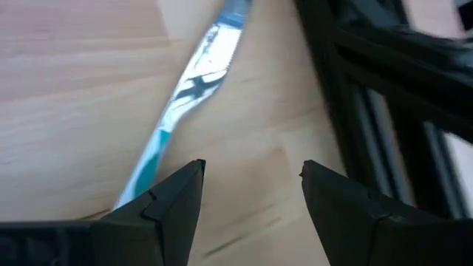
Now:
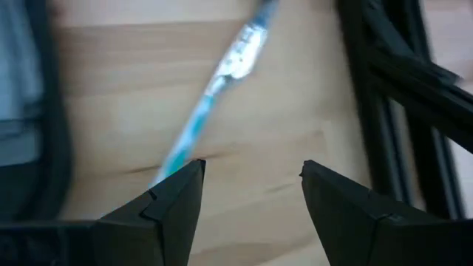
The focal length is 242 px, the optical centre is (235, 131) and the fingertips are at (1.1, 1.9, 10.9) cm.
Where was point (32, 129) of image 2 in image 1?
out of view
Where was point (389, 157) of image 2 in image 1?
[376, 168]
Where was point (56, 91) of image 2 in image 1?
out of view
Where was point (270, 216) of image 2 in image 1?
out of view
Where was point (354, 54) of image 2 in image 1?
[316, 36]
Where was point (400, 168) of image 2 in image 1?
[391, 180]
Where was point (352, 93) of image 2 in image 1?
[318, 87]
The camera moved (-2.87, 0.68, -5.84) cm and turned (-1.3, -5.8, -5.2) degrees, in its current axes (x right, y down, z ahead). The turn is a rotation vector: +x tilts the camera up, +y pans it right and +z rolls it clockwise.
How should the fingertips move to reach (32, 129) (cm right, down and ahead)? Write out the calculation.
In image 1: out of view, so can't triangulate
Depth ≈ 12.1 cm
Right of the camera ≈ -10.3 cm
Down from the camera ≈ -0.1 cm
Offset = (right, down, depth) - fingertips = (-10.3, -0.1, 12.1) - (1.1, 1.9, 10.9) = (-11.4, -2.0, 1.2) cm
Is that point where the fingertips would close? no
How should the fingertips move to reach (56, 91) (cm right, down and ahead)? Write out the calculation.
In image 1: out of view, so can't triangulate
Depth ≈ 12.3 cm
Right of the camera = (x - centre x) × depth / focal length = (56 - 235) × 12.3 / 242 = -9.1 cm
Down from the camera = (y - centre y) × depth / focal length = (91 - 131) × 12.3 / 242 = -2.0 cm
Offset = (right, down, depth) - fingertips = (-9.1, -2.0, 12.3) - (1.1, 1.9, 10.9) = (-10.2, -3.9, 1.4) cm
Is that point where the fingertips would close? no
